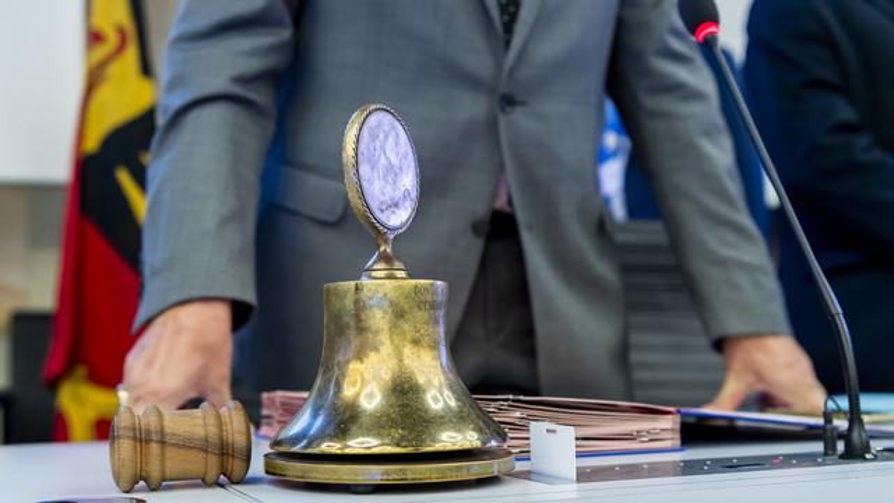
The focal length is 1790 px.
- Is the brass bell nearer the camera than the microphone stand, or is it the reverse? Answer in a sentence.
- When the brass bell and the microphone stand are compared by distance to the camera, the closer is the brass bell.
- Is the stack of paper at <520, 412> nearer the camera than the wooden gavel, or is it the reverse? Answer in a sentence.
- When the stack of paper at <520, 412> and the wooden gavel are compared by distance to the camera, the closer is the wooden gavel.
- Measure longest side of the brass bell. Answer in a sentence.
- Lengthwise, the brass bell comes in at around 0.26m.
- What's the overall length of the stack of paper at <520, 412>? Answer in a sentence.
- At its longest, the stack of paper at <520, 412> measures roughly 0.33m.
